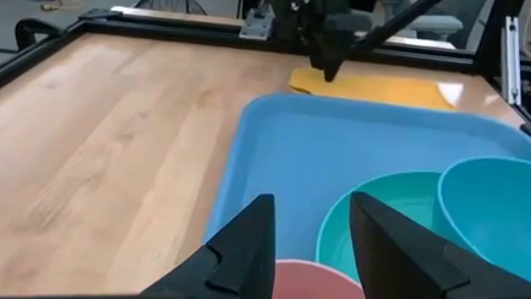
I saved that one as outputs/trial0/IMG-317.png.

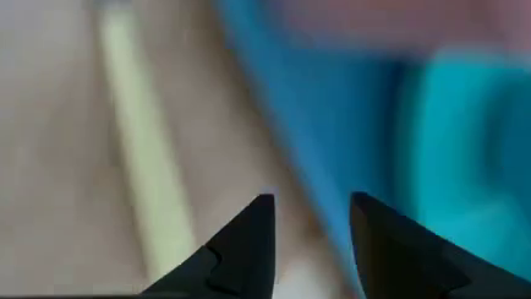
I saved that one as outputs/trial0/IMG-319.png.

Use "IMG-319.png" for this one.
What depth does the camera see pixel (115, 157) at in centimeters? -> Roughly 15.4 cm
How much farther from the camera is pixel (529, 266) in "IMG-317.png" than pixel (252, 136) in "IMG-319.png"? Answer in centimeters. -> 13.6 cm
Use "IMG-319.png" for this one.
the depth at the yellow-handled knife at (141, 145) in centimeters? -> Roughly 15.7 cm
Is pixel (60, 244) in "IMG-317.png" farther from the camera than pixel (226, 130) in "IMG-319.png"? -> Yep
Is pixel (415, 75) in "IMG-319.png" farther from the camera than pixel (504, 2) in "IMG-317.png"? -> Nope
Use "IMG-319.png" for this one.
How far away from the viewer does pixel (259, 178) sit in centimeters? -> Roughly 18.7 cm
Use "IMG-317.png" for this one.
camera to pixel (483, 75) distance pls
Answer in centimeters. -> Roughly 70.3 cm
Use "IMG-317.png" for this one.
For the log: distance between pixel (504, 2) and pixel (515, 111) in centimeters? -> Roughly 18.5 cm
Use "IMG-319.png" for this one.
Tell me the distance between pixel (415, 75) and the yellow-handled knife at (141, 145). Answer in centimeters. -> Roughly 13.7 cm
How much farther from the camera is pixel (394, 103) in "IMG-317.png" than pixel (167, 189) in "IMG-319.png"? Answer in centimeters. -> 40.6 cm
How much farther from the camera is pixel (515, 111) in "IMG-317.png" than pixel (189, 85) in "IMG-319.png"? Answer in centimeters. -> 44.1 cm
